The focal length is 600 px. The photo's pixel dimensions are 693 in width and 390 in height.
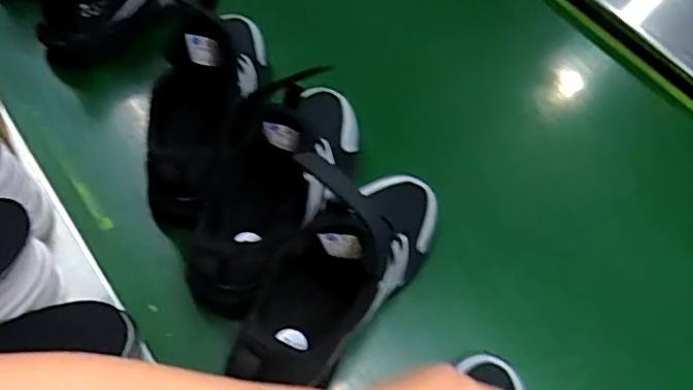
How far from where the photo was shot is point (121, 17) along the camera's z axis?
579 millimetres

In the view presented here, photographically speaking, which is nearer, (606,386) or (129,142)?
(606,386)

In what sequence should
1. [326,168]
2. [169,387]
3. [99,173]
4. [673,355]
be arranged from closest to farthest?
[169,387], [326,168], [673,355], [99,173]

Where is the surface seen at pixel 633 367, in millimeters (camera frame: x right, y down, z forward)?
(233, 140, 488)

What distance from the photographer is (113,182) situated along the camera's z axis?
1.735 feet

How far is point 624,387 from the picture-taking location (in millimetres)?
484

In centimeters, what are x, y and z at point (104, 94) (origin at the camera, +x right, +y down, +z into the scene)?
(-23.5, -9.8, 58.5)

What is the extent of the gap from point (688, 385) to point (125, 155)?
50.9 centimetres

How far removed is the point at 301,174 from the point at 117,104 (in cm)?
22.5

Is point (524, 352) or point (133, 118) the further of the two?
point (133, 118)

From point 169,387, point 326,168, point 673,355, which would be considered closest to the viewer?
point 169,387

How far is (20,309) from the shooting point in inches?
15.64

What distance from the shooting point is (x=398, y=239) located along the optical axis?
0.45m

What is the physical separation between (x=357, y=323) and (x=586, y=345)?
20.6cm

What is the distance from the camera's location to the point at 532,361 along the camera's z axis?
0.50 meters

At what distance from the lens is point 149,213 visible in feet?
1.70

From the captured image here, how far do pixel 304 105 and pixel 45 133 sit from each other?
0.24m

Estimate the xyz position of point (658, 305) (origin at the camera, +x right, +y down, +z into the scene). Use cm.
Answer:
(25.9, 9.2, 49.9)

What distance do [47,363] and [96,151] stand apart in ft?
1.06

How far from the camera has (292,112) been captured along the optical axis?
44.2cm

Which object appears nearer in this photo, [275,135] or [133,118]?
[275,135]

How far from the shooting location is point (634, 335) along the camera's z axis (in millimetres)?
493

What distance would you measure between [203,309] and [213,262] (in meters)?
0.08
